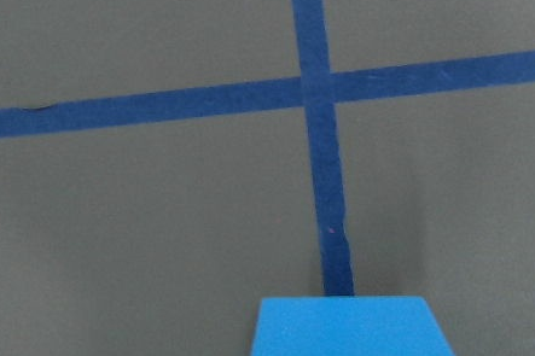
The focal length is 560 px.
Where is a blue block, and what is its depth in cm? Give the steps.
Pixel: (331, 345)
Edge pixels: (253, 346), (449, 346)
Size in pixels = 449 - 253 = 196 px
Physical size ≈ 4.7 cm
Distance from the camera = focal length * physical size / size in pixels = 560 * 4.7 / 196 = 13.4 cm
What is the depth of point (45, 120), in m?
0.19
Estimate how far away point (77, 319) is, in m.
0.19
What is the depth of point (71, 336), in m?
0.19
